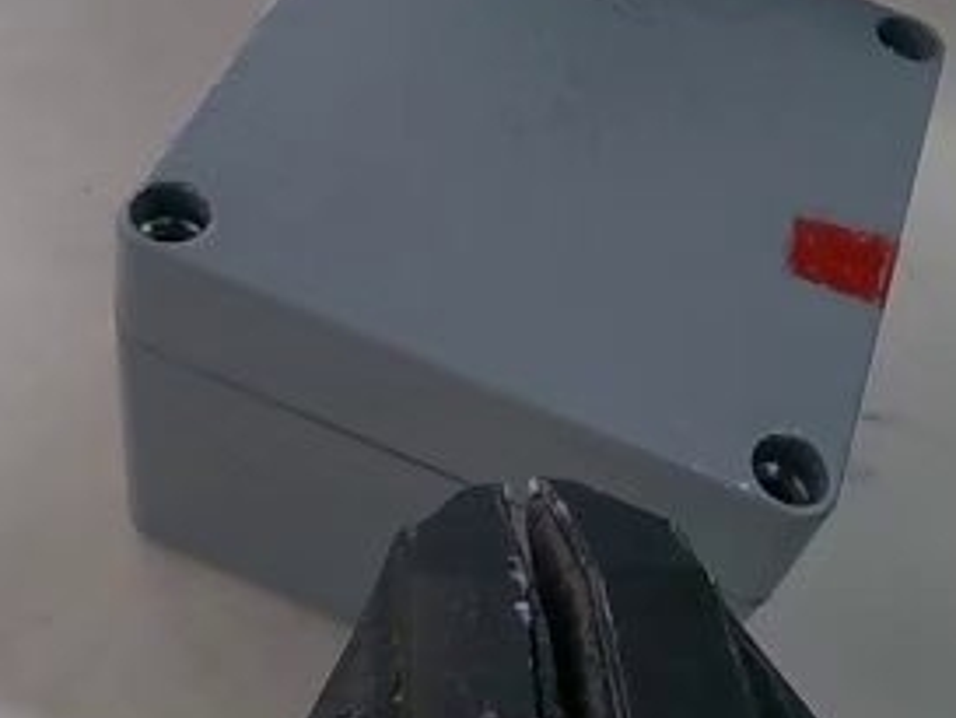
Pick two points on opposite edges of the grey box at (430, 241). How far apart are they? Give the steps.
Physical size ≈ 7.0 cm
Edge pixels: (178, 144), (861, 407)
Size in the image = √((861 − 178)² + (407 − 144)²) = 732 px
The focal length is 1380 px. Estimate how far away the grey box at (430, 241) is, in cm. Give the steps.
Depth = focal length × physical size / size in the image = 1380 × 7.0 / 732 = 13.2 cm
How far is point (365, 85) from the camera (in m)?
0.143
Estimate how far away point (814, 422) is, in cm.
12.7
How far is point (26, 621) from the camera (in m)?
0.166
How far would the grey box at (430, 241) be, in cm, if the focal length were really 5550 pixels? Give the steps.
Depth = focal length × physical size / size in the image = 5550 × 7.0 / 732 = 53.1 cm
